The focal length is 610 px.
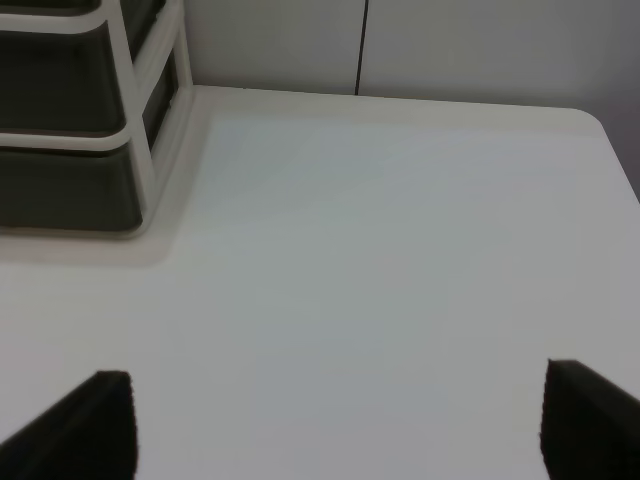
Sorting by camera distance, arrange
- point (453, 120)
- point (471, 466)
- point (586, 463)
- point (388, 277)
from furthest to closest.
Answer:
point (453, 120) → point (388, 277) → point (471, 466) → point (586, 463)

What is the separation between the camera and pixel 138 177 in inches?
18.73

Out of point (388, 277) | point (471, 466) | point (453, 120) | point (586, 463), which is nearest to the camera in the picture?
point (586, 463)

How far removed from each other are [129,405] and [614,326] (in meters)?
0.449

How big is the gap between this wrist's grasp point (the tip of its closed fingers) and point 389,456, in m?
0.291

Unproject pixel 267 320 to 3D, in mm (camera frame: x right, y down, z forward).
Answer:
(-41, 59, 453)

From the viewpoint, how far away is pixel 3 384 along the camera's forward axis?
1.318 ft

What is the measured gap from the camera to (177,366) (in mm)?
421

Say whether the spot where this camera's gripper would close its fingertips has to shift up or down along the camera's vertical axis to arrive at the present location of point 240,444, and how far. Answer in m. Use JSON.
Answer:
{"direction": "down", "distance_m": 0.099}

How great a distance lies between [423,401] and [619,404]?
1.088 feet

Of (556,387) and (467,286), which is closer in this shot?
(556,387)

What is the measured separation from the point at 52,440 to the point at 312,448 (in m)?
0.317

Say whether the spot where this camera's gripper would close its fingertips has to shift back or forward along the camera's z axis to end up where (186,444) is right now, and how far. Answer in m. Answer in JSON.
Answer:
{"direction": "forward", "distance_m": 0.264}

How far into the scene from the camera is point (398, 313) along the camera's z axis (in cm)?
46.8

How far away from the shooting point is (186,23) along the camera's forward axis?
2.159 feet

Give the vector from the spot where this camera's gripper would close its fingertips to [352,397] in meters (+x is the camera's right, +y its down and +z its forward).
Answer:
(0.018, 0.077, 0.295)

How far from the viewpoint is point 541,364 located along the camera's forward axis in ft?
1.465

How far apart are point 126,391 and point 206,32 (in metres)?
0.615

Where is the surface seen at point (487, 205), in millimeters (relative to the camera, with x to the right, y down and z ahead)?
(152, -33, 563)

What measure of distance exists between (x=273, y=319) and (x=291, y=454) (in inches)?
4.09

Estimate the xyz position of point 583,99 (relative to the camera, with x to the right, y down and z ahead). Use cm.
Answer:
(30.2, -16.4, 71.1)

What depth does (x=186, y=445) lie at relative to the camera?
383mm

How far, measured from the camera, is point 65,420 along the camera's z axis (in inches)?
3.76

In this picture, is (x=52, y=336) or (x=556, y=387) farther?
(x=52, y=336)

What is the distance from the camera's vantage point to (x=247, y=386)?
0.415 m

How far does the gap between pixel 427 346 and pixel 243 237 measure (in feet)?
0.577

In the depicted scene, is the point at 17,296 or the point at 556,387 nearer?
the point at 556,387
